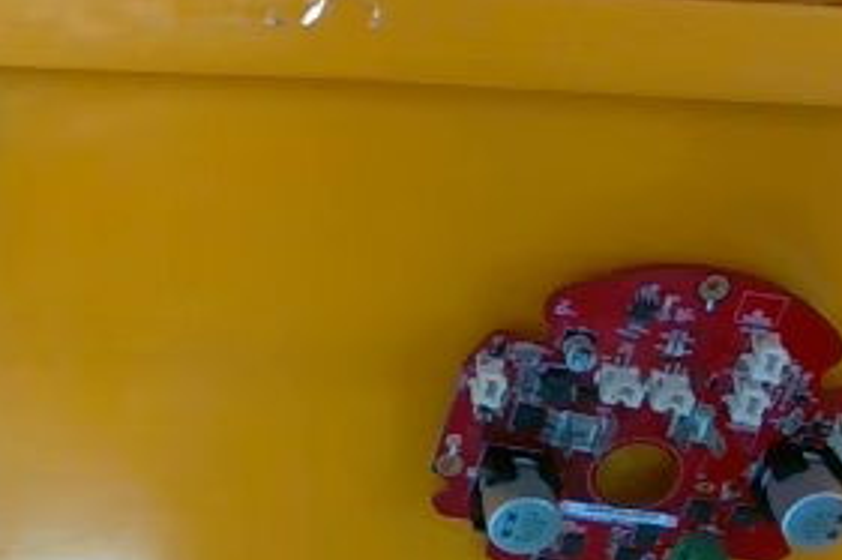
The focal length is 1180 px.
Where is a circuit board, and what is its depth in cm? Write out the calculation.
Position in the image: (708, 372)
Opposite edges: (441, 480), (822, 385)
Apparent size = sqrt((822 - 441)**2 + (480 - 385)**2) = 393 px
Physical size ~ 8.5 cm
Depth = focal length * physical size / apparent size = 1180 * 8.5 / 393 = 25.5 cm
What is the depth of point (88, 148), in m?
0.246
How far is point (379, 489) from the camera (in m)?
0.275
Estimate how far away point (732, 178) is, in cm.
24.9
